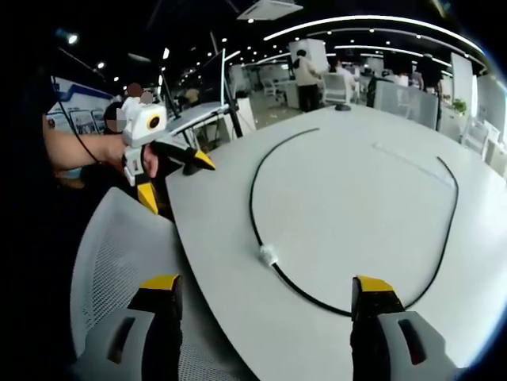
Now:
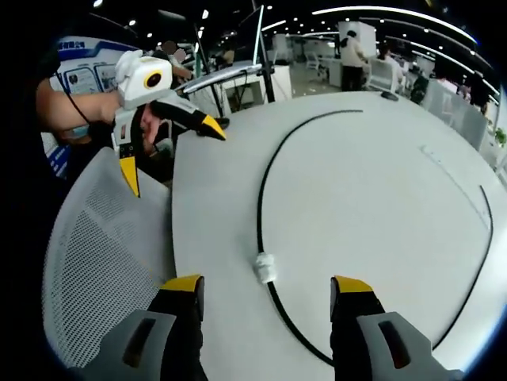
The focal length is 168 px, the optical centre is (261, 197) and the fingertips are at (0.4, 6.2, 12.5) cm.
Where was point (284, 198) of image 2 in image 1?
[269, 207]
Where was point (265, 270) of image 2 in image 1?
[268, 256]
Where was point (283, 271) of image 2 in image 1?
[281, 254]
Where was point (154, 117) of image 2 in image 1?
[153, 155]
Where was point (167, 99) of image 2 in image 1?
[163, 139]
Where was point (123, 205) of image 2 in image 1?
[135, 242]
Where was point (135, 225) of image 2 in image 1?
[147, 259]
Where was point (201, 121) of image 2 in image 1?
[194, 156]
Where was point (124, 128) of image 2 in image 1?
[135, 162]
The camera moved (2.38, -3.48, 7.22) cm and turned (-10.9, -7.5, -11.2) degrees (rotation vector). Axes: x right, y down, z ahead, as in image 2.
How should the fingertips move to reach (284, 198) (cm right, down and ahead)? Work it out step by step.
Same point in image 1: (269, 207)
Lens distortion: small
Corrected for the turn = (269, 207) rotated by (10.9, 7.5, 11.2) degrees = (292, 179)
Parallax in y = 179 - 198 = -19 px
Pixels from centre = 179 - 197 = -18 px
Depth = (focal length * move down - pixels from centre * move ahead) / parallax = (168 * (-3.48) - (-18) * 7.22) / (-19) = (-584.64 - (-129.96)) / (-19) = -454.68 / (-19) = 23.9 cm
Right of the camera = (x - centre x) * depth / focal length = (284 - 261) * 23.9 / 168 = 3.3 cm
Down from the camera = (y - centre y) * depth / focal length = (198 - 197) * 23.9 / 168 = 0.1 cm
Offset = (right, down, depth) - fingertips = (3.3, 0.1, 23.9) - (0.4, 6.2, 12.5) = (2.9, -6.1, 11.4) cm
Would closing now pinch that exact spot? no
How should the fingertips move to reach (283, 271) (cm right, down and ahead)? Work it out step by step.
Same point in image 1: (281, 254)
Lens distortion: small
Corrected for the turn = (281, 254) rotated by (10.9, 7.5, 11.2) degrees = (294, 226)
Parallax in y = 226 - 271 = -45 px
Pixels from centre = 226 - 197 = 29 px
Depth = (focal length * move down - pixels from centre * move ahead) / parallax = (168 * (-3.48) - 29 * 7.22) / (-45) = (-584.64 - 209.38) / (-45) = -794.02 / (-45) = 17.6 cm
Right of the camera ~ 2.5 cm
Down from the camera ~ 8.3 cm
Offset = (right, down, depth) - fingertips = (2.5, 8.3, 17.6) - (0.4, 6.2, 12.5) = (2.1, 2.1, 5.1) cm
Would closing now pinch that exact spot? no
